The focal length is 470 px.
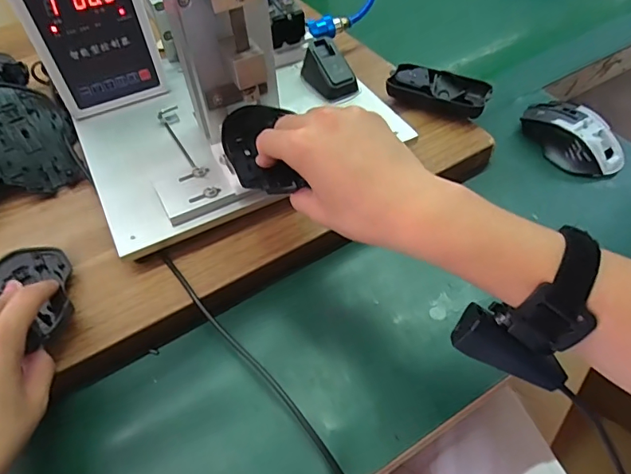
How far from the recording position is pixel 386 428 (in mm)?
345

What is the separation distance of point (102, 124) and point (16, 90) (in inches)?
3.31

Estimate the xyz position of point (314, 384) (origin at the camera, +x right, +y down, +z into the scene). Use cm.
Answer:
(-0.1, 11.4, 36.1)

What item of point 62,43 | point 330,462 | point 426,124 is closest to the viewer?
point 330,462

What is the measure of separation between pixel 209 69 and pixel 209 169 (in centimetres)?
9.0

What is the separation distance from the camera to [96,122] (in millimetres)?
501

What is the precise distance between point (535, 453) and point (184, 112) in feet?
1.668

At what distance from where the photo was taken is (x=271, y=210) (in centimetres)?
44.4

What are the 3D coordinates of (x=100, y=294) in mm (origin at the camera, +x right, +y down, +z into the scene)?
(-181, 49, 392)

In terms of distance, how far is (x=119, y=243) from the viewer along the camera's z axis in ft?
1.292

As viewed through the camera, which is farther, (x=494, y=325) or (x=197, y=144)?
(x=197, y=144)

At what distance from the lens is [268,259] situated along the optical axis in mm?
408

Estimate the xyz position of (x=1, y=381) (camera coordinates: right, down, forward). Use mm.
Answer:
(-191, 88, 283)

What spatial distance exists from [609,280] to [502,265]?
0.187 feet

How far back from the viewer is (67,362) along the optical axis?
0.351 meters

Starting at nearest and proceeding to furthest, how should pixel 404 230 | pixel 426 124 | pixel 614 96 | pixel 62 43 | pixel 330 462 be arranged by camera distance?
pixel 404 230 → pixel 330 462 → pixel 62 43 → pixel 426 124 → pixel 614 96

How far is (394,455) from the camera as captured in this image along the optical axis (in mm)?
334

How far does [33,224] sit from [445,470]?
475 mm

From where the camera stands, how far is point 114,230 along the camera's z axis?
40.4 cm

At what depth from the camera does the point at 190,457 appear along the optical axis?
1.097 feet

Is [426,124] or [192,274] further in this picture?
[426,124]

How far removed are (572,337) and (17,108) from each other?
0.524m

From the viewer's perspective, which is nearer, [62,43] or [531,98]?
[62,43]
